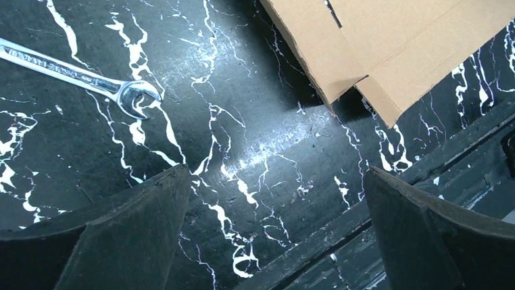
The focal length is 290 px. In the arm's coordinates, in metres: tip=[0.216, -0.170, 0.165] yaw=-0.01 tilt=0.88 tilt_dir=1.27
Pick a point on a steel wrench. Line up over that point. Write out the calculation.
Steel wrench: at (88, 79)
Where the gripper would land: (228, 146)
Gap right in the picture ≈ -0.121 m
Gap up in the picture ≈ 0.061 m
Picture right, in the arm's axes = (cos(yaw), sin(yaw)) = (cos(-0.01), sin(-0.01)) = (1.000, -0.010)
Picture up, in the arm's axes = (-sin(yaw), cos(yaw)) = (0.010, 1.000)
Move = gap right × picture right + gap up × picture up = -0.121 × (1.000, -0.010) + 0.061 × (0.010, 1.000) = (-0.120, 0.062) m
New position = tip + move = (0.216, -0.170) + (-0.120, 0.062) = (0.096, -0.108) m
Length of the move = √((-0.120)² + 0.062²) = 0.135 m
Already lined up (within 0.02 m)? 0.135 ≥ 0.02, so no
